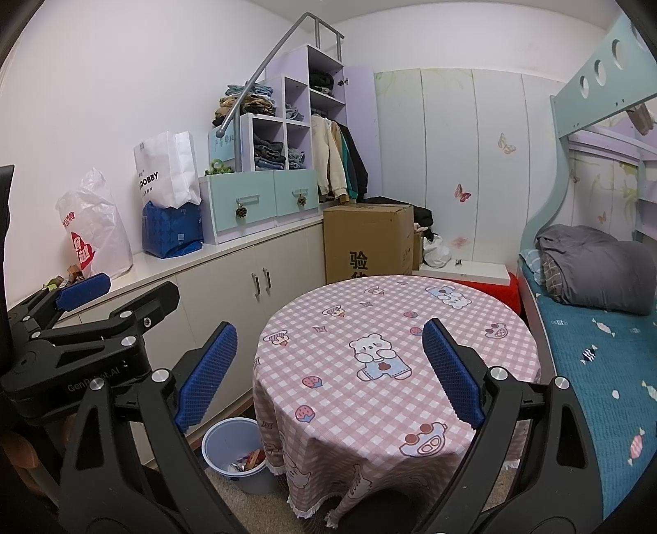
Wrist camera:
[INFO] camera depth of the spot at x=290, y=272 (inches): 50.0
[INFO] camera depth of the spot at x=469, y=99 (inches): 54.2
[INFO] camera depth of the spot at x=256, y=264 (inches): 42.3
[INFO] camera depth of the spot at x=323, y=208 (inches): 64.5
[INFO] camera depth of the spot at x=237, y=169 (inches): 43.6
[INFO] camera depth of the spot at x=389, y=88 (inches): 65.0
